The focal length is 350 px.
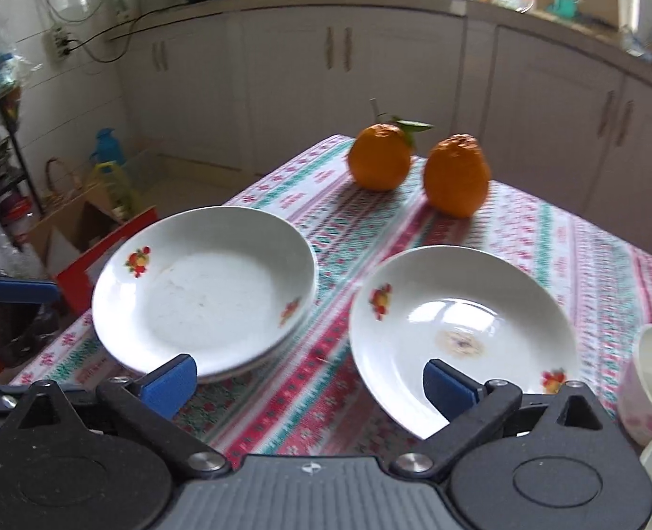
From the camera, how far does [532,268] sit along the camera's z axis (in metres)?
0.330

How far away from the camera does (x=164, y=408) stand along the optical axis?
10.1 cm

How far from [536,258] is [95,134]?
1.873 m

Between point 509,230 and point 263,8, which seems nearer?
point 509,230

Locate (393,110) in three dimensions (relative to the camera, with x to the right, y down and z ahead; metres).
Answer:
(0.211, -0.476, 0.997)

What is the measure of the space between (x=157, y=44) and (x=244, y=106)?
1.828ft

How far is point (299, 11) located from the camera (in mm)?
899

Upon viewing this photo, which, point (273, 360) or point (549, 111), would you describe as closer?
point (273, 360)

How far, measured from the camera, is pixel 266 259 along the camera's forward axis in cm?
30.2

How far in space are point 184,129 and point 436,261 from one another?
1.512 m

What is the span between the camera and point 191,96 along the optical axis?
4.290ft

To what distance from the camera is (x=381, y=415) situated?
217 millimetres

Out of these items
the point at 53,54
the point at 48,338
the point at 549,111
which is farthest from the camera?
the point at 53,54

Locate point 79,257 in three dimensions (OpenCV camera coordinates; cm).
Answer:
(-54.4, -2.2, 64.4)

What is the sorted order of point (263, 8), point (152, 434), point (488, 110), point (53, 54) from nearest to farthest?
point (152, 434) < point (488, 110) < point (263, 8) < point (53, 54)

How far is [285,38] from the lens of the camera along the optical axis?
0.986 metres

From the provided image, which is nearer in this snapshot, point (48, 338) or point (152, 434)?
point (152, 434)

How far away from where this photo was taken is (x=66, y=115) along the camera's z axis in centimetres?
123.1

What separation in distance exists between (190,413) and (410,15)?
1.033 m

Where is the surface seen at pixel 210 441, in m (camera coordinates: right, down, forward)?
(-0.074, 0.113, 0.197)

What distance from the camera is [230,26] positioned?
1024mm

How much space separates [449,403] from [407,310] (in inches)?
6.75

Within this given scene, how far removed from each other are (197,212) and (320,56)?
0.911 meters
